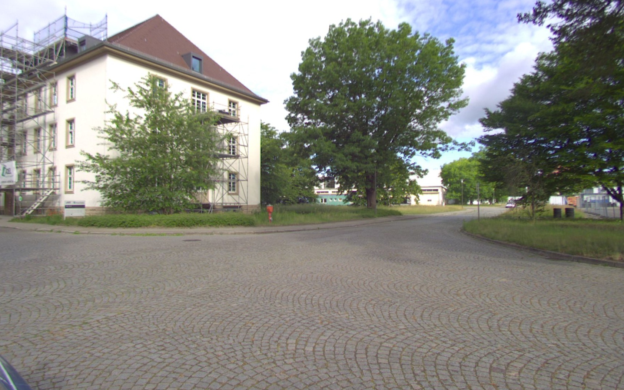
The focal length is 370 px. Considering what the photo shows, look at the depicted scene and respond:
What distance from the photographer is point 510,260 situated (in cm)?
998

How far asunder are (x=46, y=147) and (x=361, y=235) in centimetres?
2887

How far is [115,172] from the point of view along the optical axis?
21404 millimetres

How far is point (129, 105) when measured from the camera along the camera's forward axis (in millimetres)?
23323

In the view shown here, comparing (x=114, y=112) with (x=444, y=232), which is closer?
(x=444, y=232)

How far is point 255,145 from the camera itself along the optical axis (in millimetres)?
38809

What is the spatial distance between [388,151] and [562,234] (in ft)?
66.5

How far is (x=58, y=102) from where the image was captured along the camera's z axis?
95.8ft

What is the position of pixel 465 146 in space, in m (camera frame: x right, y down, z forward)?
(13.82, -4.24, 33.88)

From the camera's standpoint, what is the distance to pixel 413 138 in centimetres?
3566

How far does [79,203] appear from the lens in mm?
23791

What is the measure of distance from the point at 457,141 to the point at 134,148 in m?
26.5

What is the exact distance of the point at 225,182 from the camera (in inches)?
1356

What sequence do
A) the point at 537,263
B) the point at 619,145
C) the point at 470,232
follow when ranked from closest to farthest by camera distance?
1. the point at 537,263
2. the point at 470,232
3. the point at 619,145

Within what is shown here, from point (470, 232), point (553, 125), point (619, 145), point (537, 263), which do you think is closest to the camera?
point (537, 263)

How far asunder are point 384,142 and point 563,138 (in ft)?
54.1

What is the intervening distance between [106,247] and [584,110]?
2415cm

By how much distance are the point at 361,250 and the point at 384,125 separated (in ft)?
82.6

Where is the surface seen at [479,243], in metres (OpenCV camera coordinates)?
(6.54, 1.81, 14.81)

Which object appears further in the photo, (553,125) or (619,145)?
(553,125)

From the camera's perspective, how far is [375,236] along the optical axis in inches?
641

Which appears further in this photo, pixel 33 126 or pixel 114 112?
pixel 33 126

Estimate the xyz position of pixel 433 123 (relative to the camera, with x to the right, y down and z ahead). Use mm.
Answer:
(10979, -6328, 33850)
